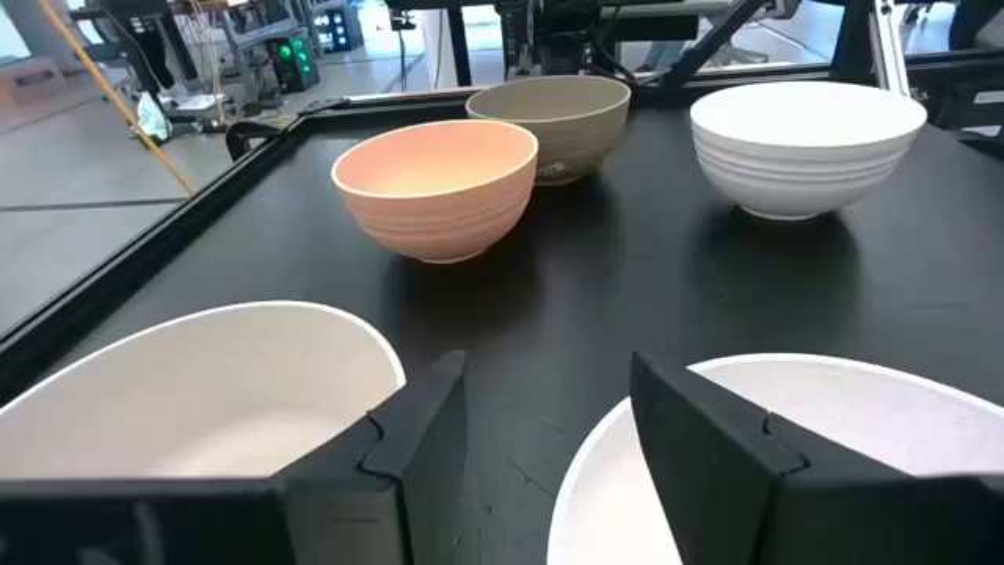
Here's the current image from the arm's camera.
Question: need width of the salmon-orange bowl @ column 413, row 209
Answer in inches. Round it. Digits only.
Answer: 5

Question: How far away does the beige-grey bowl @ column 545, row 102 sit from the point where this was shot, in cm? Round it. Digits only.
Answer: 54

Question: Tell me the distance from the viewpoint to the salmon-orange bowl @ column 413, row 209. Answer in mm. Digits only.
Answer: 316

